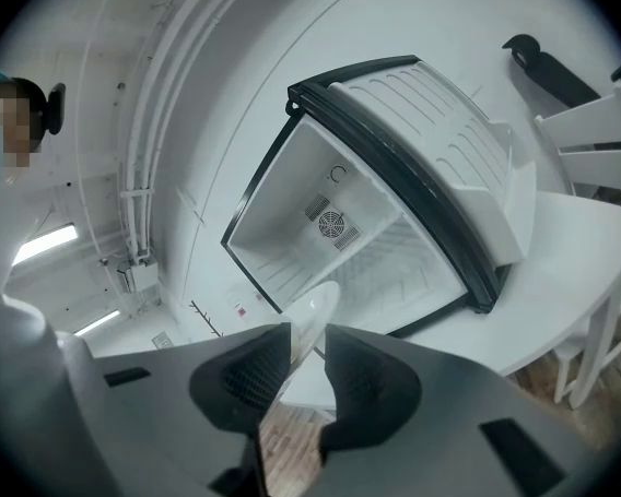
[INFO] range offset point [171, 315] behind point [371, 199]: 2.93 m
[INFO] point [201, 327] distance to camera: 2.64 m
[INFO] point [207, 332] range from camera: 2.60 m
